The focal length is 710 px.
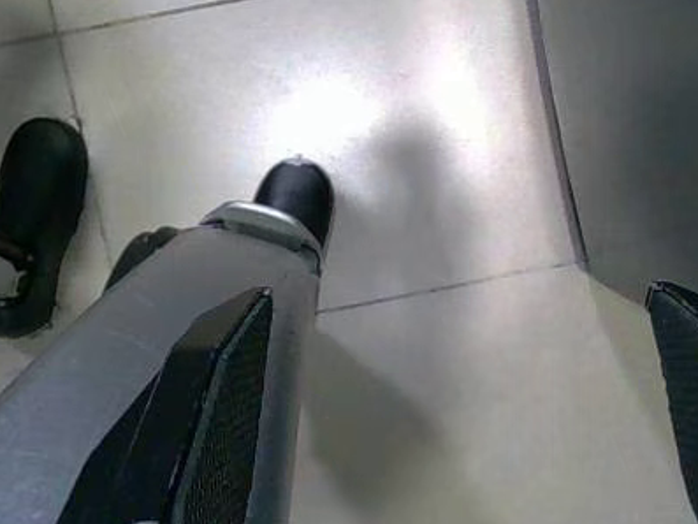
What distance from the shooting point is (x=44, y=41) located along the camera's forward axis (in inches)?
24.27

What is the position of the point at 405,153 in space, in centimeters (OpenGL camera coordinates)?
(5.0, 9.6, -62.6)

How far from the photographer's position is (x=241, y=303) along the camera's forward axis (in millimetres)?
110

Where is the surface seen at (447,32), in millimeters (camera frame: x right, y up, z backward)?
(86, 200, -605)

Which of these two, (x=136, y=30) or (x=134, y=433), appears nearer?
(x=134, y=433)

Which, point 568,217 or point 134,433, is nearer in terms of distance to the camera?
point 134,433

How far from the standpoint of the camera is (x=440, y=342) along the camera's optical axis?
2.139 ft

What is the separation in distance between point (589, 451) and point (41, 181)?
1.788 ft

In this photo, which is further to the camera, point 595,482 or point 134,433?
point 595,482

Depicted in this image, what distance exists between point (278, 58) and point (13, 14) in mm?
231

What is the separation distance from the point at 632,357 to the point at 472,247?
0.591 feet

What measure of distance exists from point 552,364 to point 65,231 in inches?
17.77

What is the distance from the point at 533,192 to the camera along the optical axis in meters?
0.627

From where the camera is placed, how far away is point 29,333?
64.8 cm

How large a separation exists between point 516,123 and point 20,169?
1.408 feet

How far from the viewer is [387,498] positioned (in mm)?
678

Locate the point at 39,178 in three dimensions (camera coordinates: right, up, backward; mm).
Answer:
(-262, 71, -612)

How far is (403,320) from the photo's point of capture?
0.650 meters

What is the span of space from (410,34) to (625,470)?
0.447 m

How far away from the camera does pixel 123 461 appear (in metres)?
0.079

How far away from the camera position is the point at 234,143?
0.629 m
